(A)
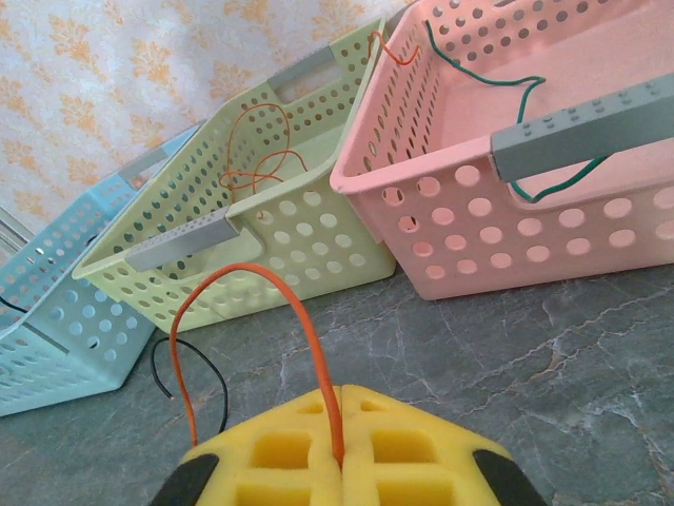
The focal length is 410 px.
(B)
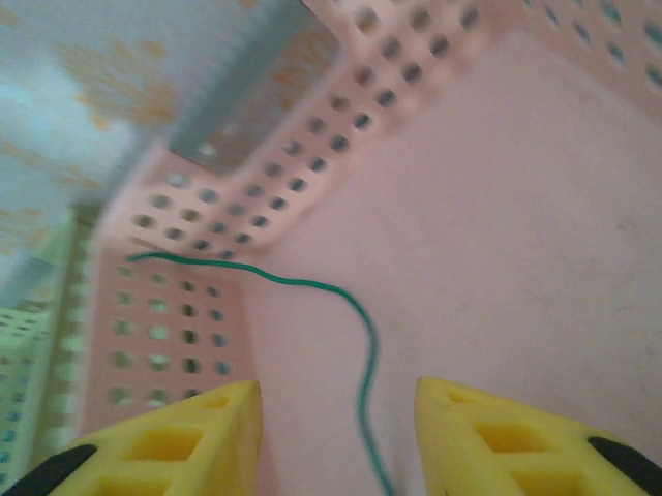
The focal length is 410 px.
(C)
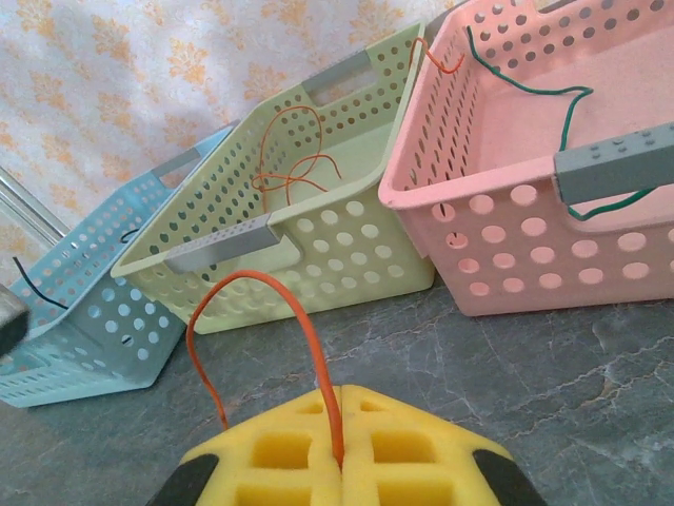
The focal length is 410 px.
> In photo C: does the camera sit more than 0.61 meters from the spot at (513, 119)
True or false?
False
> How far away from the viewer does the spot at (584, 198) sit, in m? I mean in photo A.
0.142
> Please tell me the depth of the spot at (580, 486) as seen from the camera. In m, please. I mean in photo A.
0.125
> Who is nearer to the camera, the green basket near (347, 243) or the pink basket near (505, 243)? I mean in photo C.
pink basket
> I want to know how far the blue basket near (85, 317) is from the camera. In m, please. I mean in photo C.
0.262
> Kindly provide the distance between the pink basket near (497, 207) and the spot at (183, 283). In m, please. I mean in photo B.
0.156
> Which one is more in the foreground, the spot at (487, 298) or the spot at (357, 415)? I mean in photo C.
spot at (357, 415)
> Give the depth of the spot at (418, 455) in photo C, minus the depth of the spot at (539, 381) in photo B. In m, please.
-0.048
